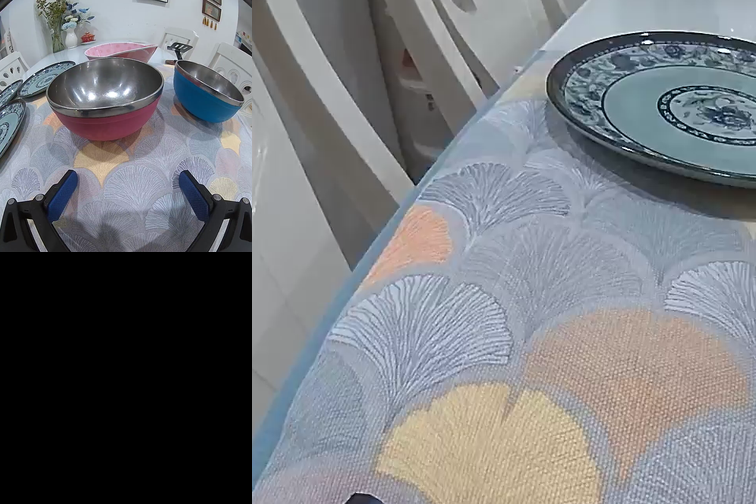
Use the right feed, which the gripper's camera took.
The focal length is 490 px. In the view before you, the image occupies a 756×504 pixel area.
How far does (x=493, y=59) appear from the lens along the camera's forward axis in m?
0.492

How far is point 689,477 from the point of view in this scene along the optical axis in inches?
3.85

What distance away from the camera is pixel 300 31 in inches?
11.17

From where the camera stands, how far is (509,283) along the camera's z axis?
0.494ft

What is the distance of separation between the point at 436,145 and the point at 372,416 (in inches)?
39.30

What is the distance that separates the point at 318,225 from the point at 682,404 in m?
0.257

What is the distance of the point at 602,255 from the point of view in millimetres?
156

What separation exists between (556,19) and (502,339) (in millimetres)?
639

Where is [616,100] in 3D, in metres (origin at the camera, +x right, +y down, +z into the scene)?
(0.055, -0.081, 0.241)

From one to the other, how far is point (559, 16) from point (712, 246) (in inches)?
24.22

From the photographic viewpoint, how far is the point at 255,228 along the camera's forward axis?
0.260 m

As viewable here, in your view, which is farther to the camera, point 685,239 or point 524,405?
point 685,239

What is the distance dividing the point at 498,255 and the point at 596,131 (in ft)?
0.241

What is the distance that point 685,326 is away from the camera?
13.1 cm

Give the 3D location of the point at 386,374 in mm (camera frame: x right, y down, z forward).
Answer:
(-34, 33, 130)

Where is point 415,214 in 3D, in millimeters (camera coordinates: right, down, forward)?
(-33, -15, 181)

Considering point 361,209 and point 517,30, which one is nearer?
point 361,209

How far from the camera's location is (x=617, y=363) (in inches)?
4.90

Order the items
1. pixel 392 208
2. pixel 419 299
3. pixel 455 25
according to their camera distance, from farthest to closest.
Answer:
pixel 455 25
pixel 392 208
pixel 419 299

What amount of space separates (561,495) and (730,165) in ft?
0.514

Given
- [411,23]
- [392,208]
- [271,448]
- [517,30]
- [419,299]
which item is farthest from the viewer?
[517,30]

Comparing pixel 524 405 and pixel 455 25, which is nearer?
pixel 524 405

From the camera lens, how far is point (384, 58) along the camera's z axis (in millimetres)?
1070
